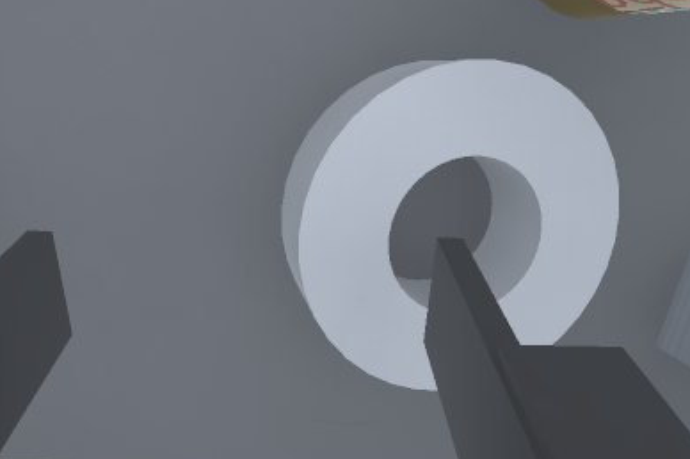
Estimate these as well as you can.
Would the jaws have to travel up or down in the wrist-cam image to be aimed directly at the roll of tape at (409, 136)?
The answer is up.
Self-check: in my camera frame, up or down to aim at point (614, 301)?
It has to go down to point at point (614, 301).
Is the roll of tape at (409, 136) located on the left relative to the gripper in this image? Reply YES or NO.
NO
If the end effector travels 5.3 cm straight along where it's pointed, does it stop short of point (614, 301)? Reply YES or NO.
NO
